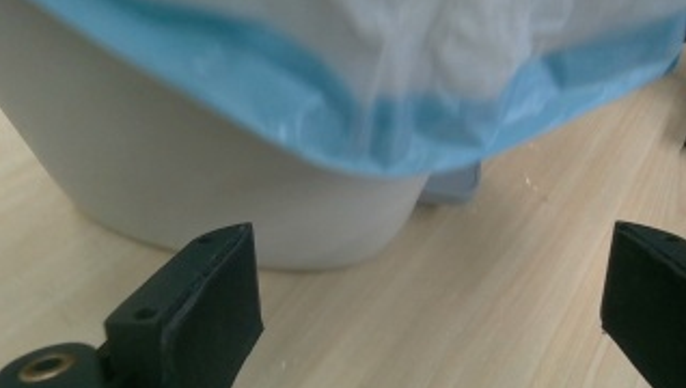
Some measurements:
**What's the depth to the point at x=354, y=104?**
0.105 m

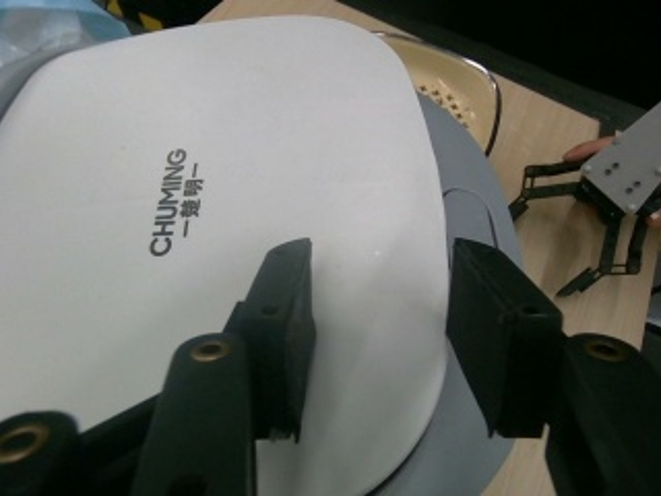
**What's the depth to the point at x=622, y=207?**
0.349 m

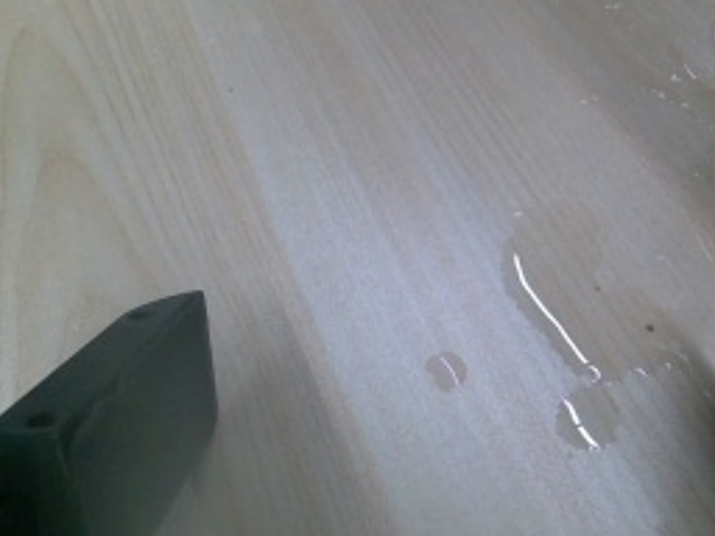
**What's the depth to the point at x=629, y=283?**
0.109 m

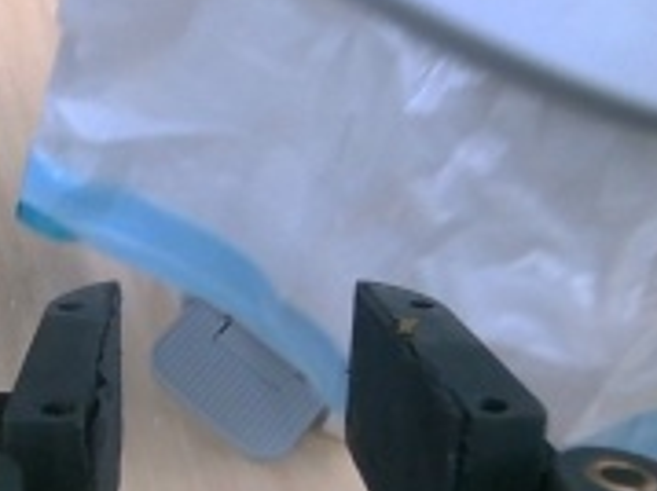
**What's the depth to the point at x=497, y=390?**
0.081 m

